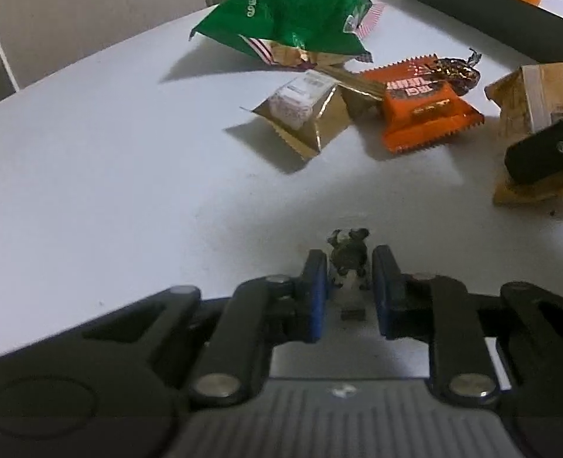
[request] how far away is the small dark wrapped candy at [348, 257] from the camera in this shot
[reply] 15.0 centimetres
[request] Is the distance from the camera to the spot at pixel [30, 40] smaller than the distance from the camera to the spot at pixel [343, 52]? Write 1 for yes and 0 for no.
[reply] 0
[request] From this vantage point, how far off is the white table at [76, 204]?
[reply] 23.7 centimetres
